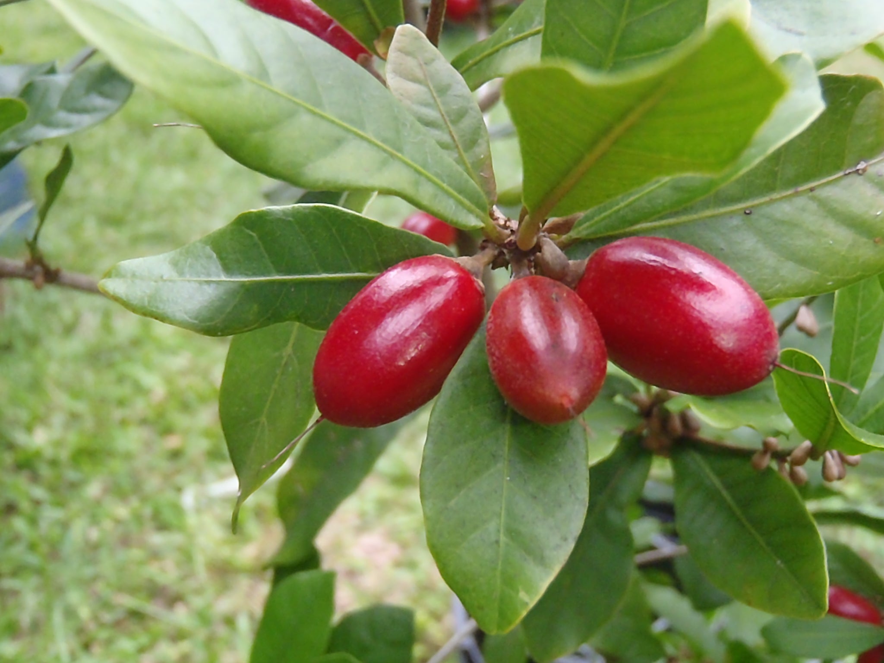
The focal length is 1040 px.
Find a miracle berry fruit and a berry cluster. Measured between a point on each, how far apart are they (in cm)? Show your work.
Miracle berry fruit: at (679, 317), depth ≈ 11.3 cm
Berry cluster: at (543, 329), depth ≈ 11.4 cm
Difference across the image ≈ 1.5 cm
Depth difference = 11.4 - 11.3 = 0.1 cm
Straight-line distance = √(difference across the image² + depth difference²) = √(1.5² + 0.1²) = 1.5 cm
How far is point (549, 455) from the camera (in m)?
0.13
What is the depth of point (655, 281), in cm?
11.6
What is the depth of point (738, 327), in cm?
11.3
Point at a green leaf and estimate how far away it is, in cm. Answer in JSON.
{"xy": [264, 270], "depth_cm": 12.5}
